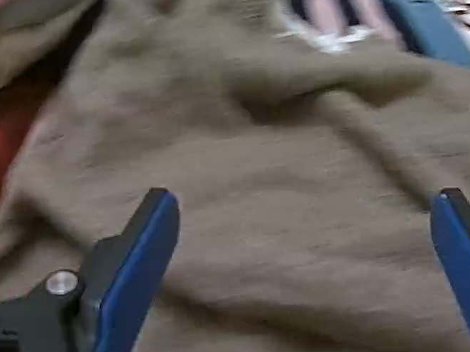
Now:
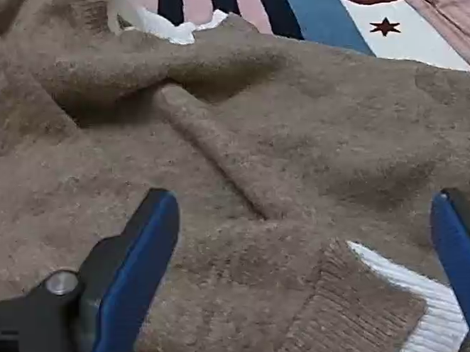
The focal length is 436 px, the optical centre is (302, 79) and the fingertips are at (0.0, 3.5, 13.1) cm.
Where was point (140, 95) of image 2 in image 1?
[303, 98]
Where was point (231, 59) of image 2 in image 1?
[388, 72]
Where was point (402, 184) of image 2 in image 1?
out of view
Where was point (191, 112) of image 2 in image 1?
[362, 117]
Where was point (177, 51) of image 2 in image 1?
[341, 59]
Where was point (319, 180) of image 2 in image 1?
out of view
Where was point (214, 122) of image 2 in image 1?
[384, 128]
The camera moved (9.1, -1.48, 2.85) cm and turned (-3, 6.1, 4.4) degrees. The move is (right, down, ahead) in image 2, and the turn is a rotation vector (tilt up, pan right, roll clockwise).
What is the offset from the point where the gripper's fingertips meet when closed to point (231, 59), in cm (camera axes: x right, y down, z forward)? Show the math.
Match in image 1: (388, 72)
Lens distortion: small
Without the rotation = (388, 72) rotated by (3, -6.1, -4.4) degrees = (339, 45)
Disparity in x = 339 - 231 = 108 px
Pixels from centre = 339 - 302 = 37 px
Depth = (focal length × move right - pixels from centre × move ahead) / disparity = (436 × 9.1 - 37 × 2.85) / 108 = (3967.6 - 105.45) / 108 = 3862.15 / 108 = 35.8 cm
Right of the camera = (x - centre x) × depth / focal length = (231 - 302) × 35.8 / 436 = -5.8 cm
Down from the camera = (y - centre y) × depth / focal length = (59 - 79) × 35.8 / 436 = -1.6 cm
From the fingertips = (right, down, depth) - fingertips = (-5.8, -1.6, 35.8) - (0.0, 3.5, 13.1) = (-5.8, -5.1, 22.7) cm
Is that point where the fingertips would close? no
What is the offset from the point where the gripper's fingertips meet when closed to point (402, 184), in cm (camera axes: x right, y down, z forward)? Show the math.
Match in image 1: out of view, so can't triangulate
Depth ≈ 27.9 cm
Right of the camera ≈ 6.7 cm
Down from the camera ≈ 6.9 cm
From the fingertips = (right, down, depth) - fingertips = (6.7, 6.9, 27.9) - (0.0, 3.5, 13.1) = (6.7, 3.4, 14.8) cm
Is that point where the fingertips would close? no
